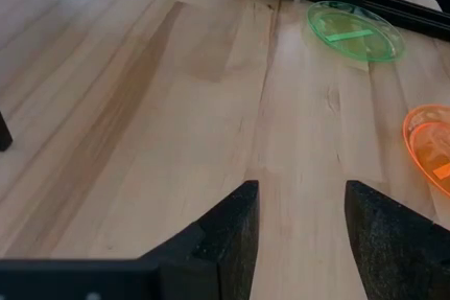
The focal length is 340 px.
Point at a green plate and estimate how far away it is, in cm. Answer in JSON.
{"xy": [355, 30], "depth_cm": 52.7}
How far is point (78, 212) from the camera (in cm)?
23.9
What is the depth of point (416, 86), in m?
0.466
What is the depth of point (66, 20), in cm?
37.5
